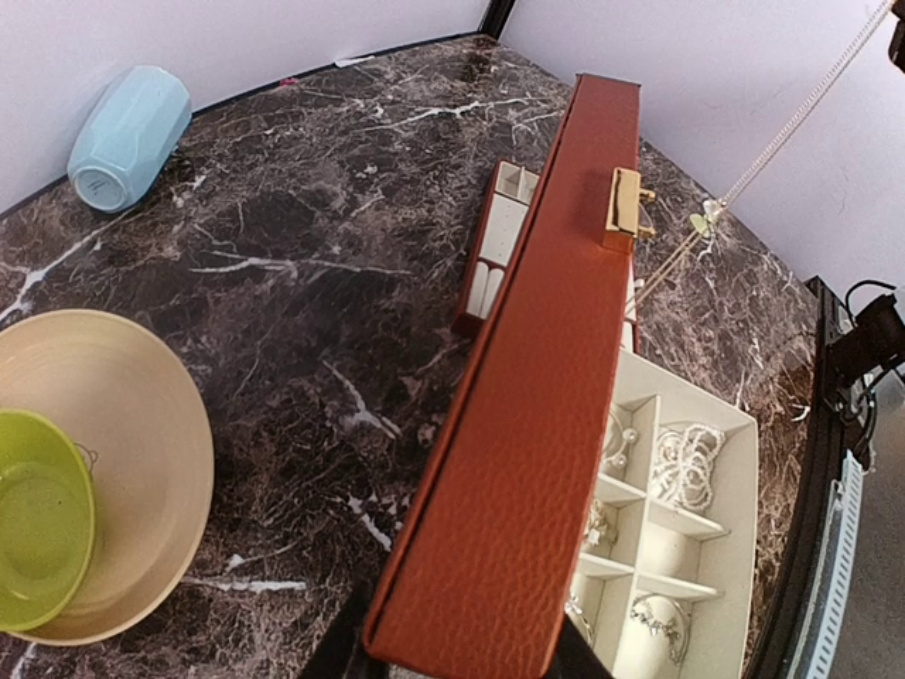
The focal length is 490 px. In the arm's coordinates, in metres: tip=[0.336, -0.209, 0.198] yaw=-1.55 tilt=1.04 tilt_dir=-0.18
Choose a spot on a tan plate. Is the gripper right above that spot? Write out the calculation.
Tan plate: pixel (92, 371)
Where the gripper would land: (452, 598)
Gap right in the image ≈ -0.176 m
Gap up in the image ≈ 0.119 m
Image right, in the arm's axes = (cos(yaw), sin(yaw)) = (cos(-1.55), sin(-1.55)) = (0.021, -1.000)
Image up, in the arm's axes = (-sin(yaw), cos(yaw)) = (1.000, 0.021)
Move = gap right · image right + gap up · image up = -0.176 · (0.021, -1.000) + 0.119 · (1.000, 0.021) = (0.115, 0.178) m
Target = tip + move = (0.336, -0.209) + (0.115, 0.178) = (0.451, -0.031) m
Length of the move = √(0.115² + 0.178²) = 0.212 m
Lined up (within 0.02 m)? 0.212 ≥ 0.02, so no
